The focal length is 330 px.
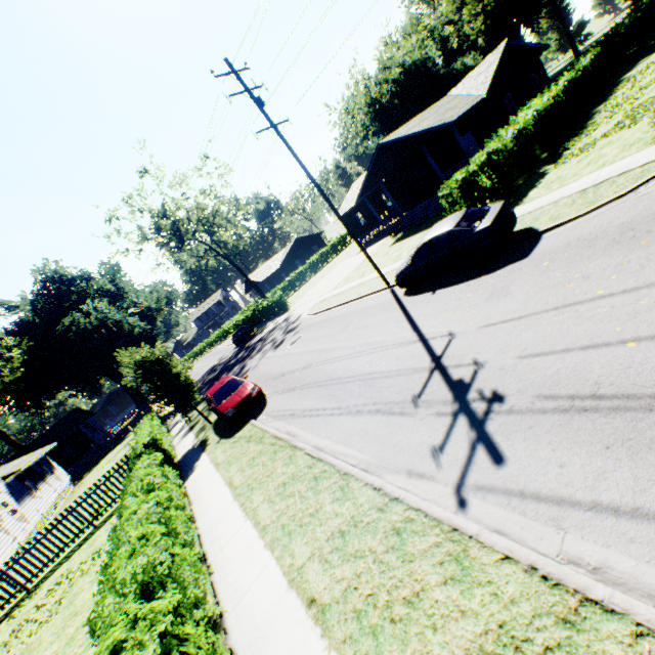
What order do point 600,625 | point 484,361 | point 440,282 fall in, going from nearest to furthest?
point 600,625 < point 484,361 < point 440,282

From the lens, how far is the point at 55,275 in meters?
53.8

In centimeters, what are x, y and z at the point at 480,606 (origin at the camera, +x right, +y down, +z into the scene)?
(156, 285, 335)

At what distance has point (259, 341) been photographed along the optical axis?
3130 centimetres

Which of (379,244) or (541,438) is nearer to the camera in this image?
(541,438)

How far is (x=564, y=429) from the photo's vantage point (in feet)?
14.5

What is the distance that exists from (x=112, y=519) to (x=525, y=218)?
21.3 metres

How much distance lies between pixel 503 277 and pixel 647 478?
6.66 meters

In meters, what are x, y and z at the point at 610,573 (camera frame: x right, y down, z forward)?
(2.61, 2.27, 3.02)

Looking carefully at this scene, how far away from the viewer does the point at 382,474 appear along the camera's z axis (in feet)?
19.7

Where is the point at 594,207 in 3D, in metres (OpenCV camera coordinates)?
(7.16, -3.23, 8.80)

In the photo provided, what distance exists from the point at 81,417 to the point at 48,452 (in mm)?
6357

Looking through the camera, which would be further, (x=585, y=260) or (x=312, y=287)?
(x=312, y=287)

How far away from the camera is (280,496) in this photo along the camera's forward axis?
24.0 ft

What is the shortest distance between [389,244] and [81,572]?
2657 centimetres

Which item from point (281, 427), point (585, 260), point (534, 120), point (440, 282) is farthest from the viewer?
point (534, 120)

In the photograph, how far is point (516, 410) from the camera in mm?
5176

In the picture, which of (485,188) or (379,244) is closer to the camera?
(485,188)

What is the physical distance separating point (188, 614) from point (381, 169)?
93.4 feet

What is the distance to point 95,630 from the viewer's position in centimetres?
463

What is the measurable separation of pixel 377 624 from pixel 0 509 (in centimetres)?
3020

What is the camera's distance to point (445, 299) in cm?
1054

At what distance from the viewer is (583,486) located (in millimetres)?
3723
